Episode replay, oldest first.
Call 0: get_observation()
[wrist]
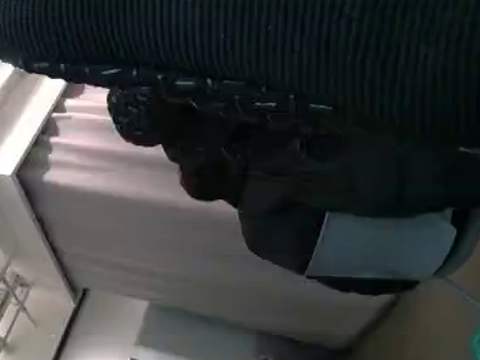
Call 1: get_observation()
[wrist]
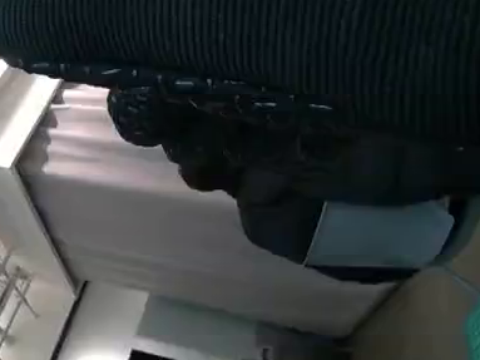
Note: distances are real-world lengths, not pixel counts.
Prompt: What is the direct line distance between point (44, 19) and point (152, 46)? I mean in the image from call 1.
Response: Looks like 18 mm.

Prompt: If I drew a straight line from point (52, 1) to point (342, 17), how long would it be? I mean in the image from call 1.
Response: Around 39 mm, point to point.

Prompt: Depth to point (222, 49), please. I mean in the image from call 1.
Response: I'd say 62 mm.

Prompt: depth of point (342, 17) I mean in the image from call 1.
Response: 57 mm, roughly.

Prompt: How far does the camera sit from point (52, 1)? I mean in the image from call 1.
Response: The camera is 68 mm from point (52, 1).

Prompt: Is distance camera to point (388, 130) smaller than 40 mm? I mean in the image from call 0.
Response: No

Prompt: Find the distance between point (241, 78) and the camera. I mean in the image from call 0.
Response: About 66 mm.

